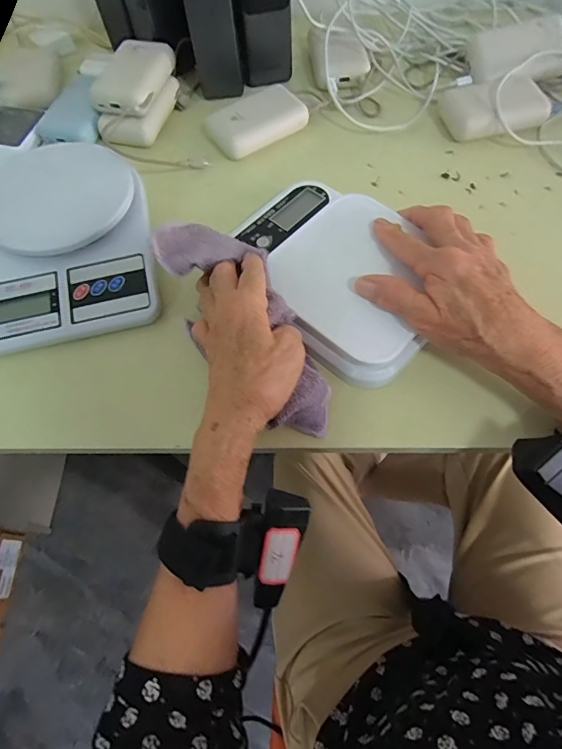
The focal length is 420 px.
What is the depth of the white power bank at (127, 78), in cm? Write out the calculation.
Opposite edges: (156, 41), (108, 114)
True size ≈ 9.5 cm
Size in pixels = √((156 − 108)² + (114 − 41)²) = 87 px
Distance from the camera = focal length × true size ÷ size in pixels = 420 × 9.5 ÷ 87 = 45.9 cm
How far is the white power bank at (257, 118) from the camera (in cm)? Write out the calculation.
Opposite edges: (212, 142), (299, 100)
True size ≈ 10.3 cm
Size in pixels = √((299 − 212)² + (142 − 100)²) = 97 px
Distance from the camera = focal length × true size ÷ size in pixels = 420 × 10.3 ÷ 97 = 44.6 cm
